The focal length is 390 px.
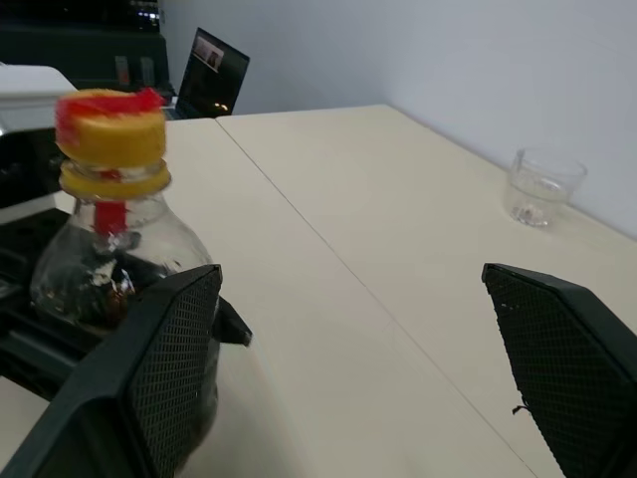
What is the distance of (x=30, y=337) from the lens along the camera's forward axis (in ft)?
0.41

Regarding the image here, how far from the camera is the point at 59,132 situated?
100 millimetres

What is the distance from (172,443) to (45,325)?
8.1cm

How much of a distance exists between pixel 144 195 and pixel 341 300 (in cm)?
28.1

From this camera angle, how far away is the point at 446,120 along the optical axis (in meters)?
0.79

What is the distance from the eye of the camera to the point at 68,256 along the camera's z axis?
0.391ft

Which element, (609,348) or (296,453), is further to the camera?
(296,453)

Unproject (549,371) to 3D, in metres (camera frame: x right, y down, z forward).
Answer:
(0.045, 0.026, 0.076)

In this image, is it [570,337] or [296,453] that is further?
[296,453]

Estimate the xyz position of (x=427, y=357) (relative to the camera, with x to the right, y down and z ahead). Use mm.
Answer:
(93, 101, 333)

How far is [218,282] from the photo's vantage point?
102 mm

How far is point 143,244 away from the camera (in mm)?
123

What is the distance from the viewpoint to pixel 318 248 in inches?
17.20

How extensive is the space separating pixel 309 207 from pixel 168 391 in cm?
43.9

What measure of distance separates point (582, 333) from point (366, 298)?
318 mm

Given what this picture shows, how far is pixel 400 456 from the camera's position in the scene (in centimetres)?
26.1

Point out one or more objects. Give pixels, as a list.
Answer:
- laptop (210,75)

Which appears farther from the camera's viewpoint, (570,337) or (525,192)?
(525,192)
